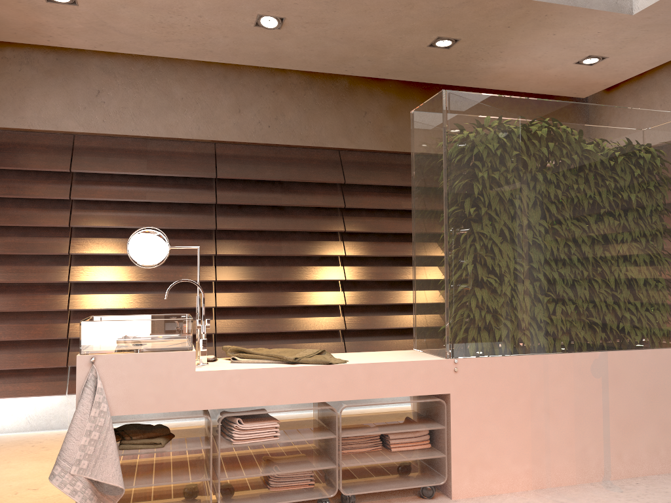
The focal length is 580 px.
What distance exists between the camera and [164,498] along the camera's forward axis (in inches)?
92.8

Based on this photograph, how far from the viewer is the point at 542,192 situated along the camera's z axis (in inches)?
107

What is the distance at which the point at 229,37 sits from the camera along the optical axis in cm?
370

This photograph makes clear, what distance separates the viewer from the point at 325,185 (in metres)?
4.57

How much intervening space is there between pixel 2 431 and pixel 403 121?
3.72 metres

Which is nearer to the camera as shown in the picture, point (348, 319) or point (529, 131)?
point (529, 131)

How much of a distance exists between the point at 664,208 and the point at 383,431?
1811 millimetres

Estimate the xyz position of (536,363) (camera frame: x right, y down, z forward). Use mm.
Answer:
(924, 517, 2675)

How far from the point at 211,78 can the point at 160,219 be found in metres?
1.13

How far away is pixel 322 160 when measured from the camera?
15.0ft

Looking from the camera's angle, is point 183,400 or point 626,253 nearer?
point 183,400

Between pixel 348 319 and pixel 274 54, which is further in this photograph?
pixel 348 319

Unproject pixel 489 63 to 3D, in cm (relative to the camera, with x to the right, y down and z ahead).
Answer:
(111, -135, 417)

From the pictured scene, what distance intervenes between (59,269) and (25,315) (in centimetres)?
38

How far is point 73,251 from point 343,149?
2140 millimetres

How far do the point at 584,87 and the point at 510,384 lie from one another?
3.08 m

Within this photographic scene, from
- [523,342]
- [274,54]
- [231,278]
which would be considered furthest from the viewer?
[231,278]

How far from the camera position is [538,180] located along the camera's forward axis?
272 cm

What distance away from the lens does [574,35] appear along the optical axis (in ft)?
12.1

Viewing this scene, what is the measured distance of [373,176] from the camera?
462 cm

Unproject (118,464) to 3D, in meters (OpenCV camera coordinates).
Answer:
(-0.79, 0.77, 2.11)

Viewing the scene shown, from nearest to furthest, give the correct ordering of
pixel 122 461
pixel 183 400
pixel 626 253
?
1. pixel 183 400
2. pixel 122 461
3. pixel 626 253

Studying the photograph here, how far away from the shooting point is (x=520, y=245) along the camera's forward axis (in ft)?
8.79
